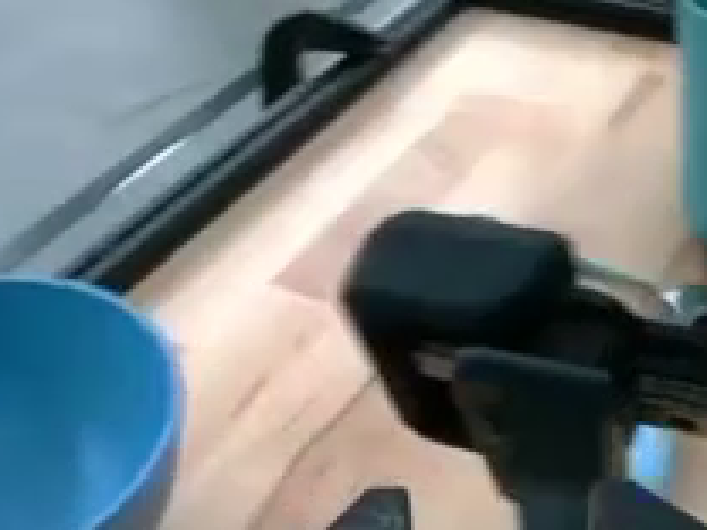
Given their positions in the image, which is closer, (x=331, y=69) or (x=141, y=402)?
(x=141, y=402)

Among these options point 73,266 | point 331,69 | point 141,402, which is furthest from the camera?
point 331,69

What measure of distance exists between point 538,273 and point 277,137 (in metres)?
0.427

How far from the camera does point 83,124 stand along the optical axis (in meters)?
2.571

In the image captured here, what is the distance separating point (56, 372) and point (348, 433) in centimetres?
11.3

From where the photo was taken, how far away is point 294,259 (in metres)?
0.534

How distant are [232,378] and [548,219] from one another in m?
0.186

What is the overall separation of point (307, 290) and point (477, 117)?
0.187m

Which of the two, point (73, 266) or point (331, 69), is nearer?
point (73, 266)

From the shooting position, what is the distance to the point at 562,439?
0.183 meters

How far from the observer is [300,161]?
611mm

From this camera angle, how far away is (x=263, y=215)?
1.860ft

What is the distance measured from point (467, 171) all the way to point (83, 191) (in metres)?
1.850

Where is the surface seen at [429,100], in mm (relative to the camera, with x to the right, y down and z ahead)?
(46, -97, 661)

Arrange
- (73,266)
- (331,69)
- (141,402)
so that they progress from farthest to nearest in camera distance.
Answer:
(331,69), (73,266), (141,402)

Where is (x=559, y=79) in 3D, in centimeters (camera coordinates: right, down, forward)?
(12.6, -11.2, 67.5)

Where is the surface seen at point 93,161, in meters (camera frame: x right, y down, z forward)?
(-0.561, -0.222, 2.437)

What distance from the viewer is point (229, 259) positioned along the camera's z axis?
537 mm

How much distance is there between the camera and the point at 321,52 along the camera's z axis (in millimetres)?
687

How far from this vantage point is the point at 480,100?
0.658 meters

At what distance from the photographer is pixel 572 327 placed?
19.3 centimetres

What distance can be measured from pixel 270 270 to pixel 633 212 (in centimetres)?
18.5
